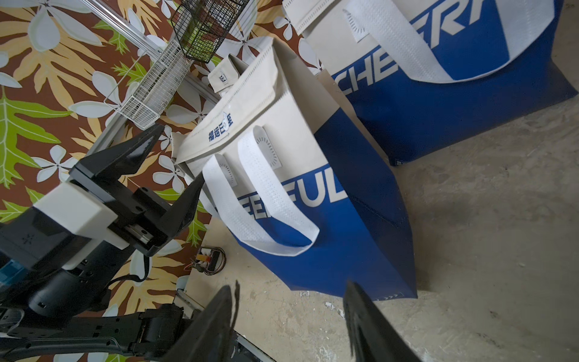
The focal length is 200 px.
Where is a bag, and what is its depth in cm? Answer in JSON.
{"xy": [302, 190], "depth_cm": 15.4}
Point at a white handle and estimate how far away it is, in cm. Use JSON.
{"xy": [377, 15], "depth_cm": 17.5}
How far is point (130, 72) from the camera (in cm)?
73.4
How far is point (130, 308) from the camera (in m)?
0.636
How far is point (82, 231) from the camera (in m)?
0.133
